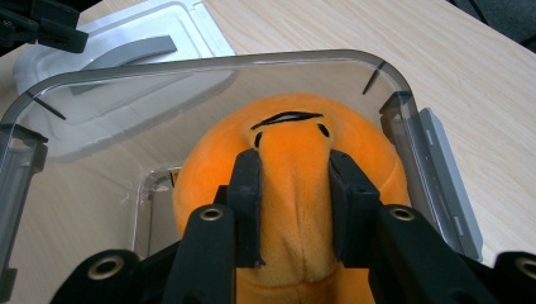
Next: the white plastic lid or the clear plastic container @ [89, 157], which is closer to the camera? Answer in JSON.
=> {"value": "clear plastic container"}
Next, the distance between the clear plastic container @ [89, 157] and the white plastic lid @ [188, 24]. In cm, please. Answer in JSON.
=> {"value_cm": 22.1}
